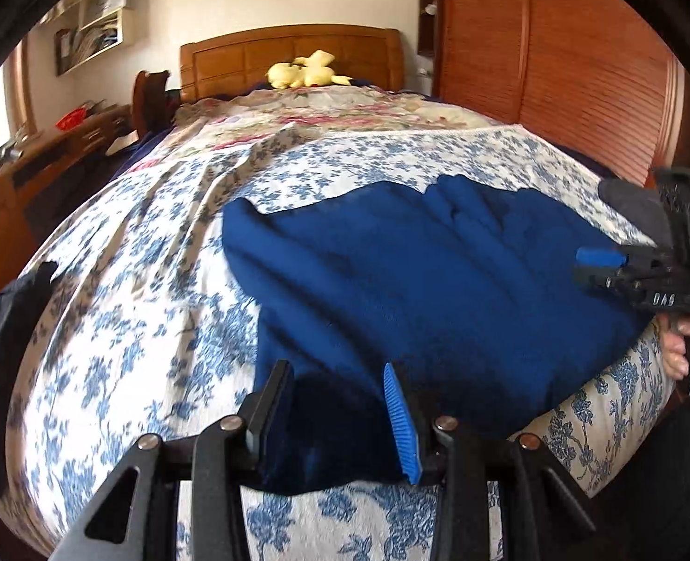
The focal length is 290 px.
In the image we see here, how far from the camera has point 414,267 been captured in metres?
0.23

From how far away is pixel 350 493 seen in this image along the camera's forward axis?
4.61 inches

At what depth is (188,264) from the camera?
0.28 m

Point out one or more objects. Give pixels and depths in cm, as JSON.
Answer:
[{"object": "bed", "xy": [125, 322], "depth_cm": 21.5}]

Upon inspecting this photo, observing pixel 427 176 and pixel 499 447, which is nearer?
pixel 499 447

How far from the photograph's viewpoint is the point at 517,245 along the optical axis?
0.28m

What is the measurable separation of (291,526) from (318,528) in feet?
0.04

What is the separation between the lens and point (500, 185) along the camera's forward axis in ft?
1.51

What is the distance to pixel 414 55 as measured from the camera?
60.89 inches

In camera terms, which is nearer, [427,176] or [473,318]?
[473,318]

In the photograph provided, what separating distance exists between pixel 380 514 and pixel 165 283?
28.4 cm

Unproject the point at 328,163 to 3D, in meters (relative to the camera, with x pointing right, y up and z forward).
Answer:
(-0.031, 0.224, 0.516)

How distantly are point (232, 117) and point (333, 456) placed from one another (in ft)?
4.12

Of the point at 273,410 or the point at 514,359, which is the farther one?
the point at 514,359

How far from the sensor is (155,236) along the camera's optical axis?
32.8cm

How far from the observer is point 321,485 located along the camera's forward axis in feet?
0.37

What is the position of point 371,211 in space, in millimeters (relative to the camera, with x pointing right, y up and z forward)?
(28, 74, 299)

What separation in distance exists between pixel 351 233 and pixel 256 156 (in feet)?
1.27
